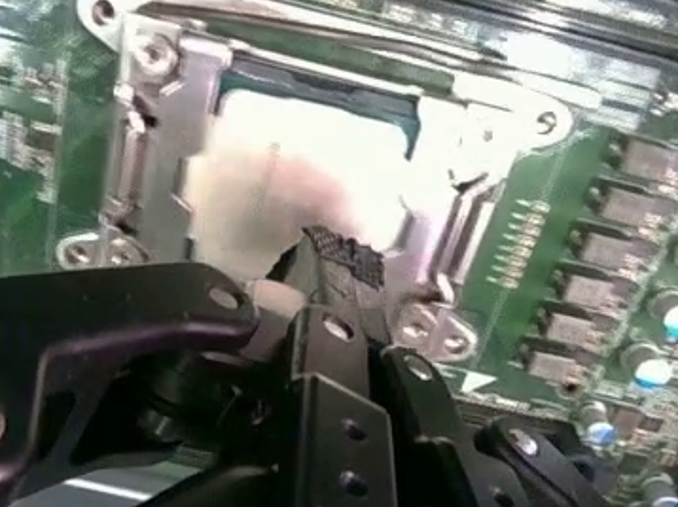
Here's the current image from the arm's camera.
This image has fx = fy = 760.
Estimate depth: the point at x=601, y=21. Give it in centimetres. Answer: Approximately 15.5 cm.
What's the distance to the point at x=241, y=207 from the camera position? Give it in centimetres. Answer: Approximately 16.3 cm.
how about the square silvery-grey cpu at x=292, y=182, is it farther than 38 cm from the camera Answer: Nope.
What is the distance between the camera and the point at x=120, y=222? Give it in centimetres. Answer: Approximately 16.8 cm.
Please compare the point at x=228, y=82 and the point at x=50, y=384 and say which is nearer to the camera. Answer: The point at x=50, y=384.
